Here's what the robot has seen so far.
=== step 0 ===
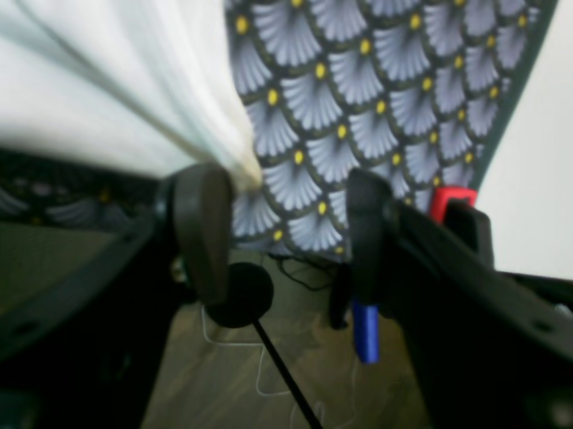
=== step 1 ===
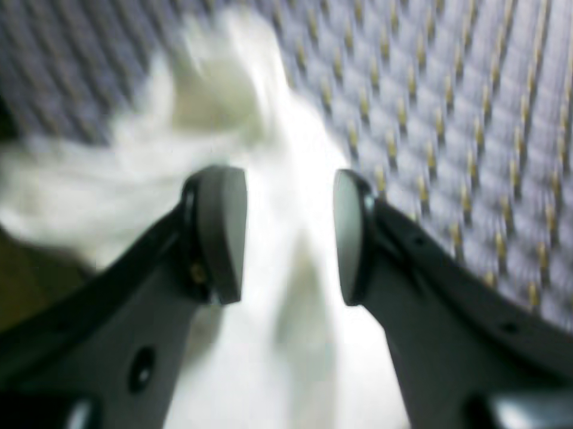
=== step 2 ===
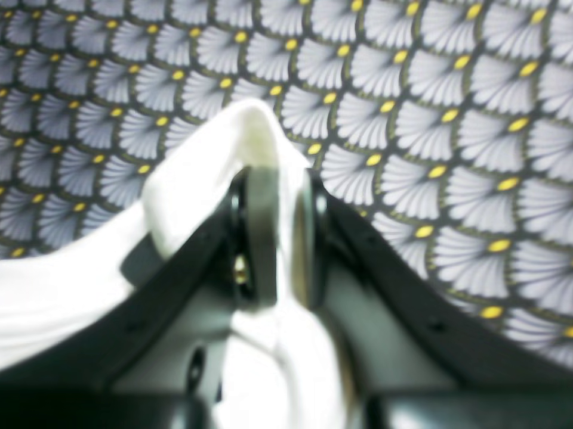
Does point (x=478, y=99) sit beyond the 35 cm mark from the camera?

no

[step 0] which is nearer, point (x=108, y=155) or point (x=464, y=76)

point (x=108, y=155)

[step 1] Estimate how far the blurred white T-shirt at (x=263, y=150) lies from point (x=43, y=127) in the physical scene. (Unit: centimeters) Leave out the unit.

14.3

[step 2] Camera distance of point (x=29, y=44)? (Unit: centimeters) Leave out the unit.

19.6

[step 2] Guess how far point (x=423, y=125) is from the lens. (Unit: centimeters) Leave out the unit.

14.5

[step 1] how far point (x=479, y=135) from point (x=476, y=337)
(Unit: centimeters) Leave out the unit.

20.7

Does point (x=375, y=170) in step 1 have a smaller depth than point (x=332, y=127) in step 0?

no

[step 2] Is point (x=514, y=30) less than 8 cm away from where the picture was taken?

no

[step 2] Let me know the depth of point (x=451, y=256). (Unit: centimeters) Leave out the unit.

13.1

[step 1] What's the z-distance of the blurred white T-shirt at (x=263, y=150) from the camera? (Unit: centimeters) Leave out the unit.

21.2

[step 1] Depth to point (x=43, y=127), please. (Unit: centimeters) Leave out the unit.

21.1

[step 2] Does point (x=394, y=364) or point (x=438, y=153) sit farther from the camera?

point (x=438, y=153)

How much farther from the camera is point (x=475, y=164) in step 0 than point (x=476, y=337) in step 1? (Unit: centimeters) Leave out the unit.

14.9

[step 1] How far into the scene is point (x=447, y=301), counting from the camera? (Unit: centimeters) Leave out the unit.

6.1

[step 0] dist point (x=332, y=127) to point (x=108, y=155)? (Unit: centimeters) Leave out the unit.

9.8

